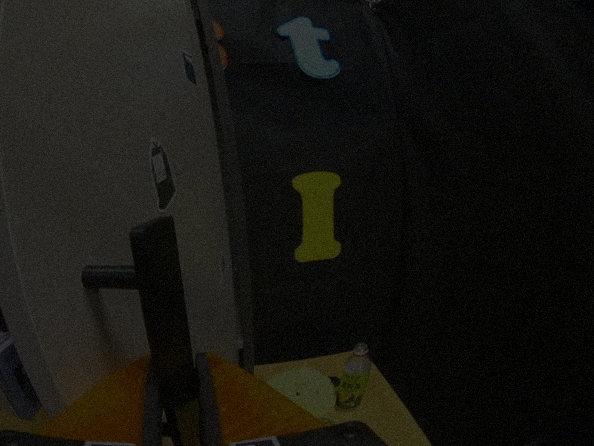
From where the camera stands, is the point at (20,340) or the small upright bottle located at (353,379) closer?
The point at (20,340).
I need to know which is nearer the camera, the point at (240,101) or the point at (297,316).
The point at (240,101).
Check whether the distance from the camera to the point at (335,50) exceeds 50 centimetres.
Yes.
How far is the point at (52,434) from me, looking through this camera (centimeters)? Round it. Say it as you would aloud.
Six centimetres.
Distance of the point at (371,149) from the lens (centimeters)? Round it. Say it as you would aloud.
Ninety-nine centimetres.
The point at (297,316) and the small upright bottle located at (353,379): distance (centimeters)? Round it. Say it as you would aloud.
Forty-three centimetres.
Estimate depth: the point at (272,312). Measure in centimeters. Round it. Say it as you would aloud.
Ninety-five centimetres.
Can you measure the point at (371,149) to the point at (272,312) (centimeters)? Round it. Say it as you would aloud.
Sixty-three centimetres.
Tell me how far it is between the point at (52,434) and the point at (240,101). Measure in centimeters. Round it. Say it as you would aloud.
Ninety-two centimetres.
